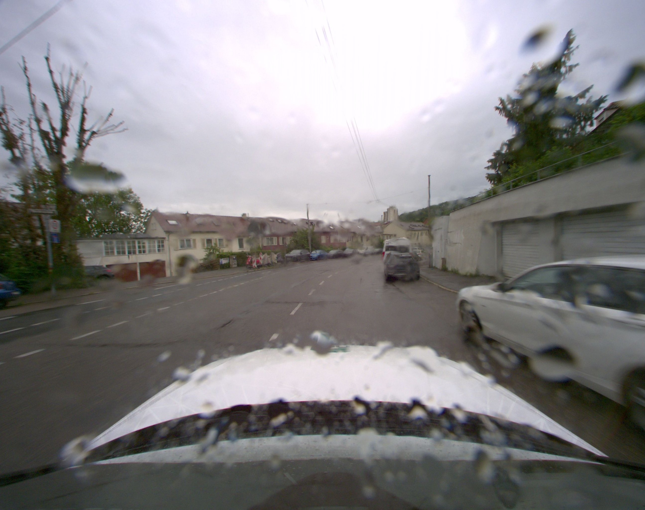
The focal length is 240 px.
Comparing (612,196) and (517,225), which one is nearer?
(612,196)

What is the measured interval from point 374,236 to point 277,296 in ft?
193

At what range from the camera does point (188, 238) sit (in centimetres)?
3291

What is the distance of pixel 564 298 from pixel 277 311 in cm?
568

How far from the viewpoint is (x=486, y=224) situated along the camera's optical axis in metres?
11.7

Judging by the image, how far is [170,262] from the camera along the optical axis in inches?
1233

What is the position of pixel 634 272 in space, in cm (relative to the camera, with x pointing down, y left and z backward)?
(15, -259, -204)

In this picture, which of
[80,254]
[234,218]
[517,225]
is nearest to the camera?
[517,225]

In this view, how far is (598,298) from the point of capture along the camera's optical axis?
2343 mm

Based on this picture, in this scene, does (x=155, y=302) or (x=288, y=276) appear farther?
(x=288, y=276)

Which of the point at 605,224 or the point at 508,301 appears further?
the point at 605,224

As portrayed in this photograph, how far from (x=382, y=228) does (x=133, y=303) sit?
71.0 m

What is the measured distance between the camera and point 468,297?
14.1 feet

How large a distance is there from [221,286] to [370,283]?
24.7 ft

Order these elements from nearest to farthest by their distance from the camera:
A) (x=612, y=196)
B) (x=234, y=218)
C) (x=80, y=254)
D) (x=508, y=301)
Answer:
(x=508, y=301)
(x=612, y=196)
(x=80, y=254)
(x=234, y=218)

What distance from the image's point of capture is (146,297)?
897 centimetres

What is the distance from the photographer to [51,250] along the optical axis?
1079cm

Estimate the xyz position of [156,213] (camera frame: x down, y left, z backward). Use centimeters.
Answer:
(-560, 2399, -3390)

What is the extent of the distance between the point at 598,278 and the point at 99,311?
10.1 meters

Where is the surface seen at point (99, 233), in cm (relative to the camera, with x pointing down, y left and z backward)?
(-296, 3419, -3632)

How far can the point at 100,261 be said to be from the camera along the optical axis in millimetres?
26332

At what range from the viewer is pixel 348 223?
64474 millimetres

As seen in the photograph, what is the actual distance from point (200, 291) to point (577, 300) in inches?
429
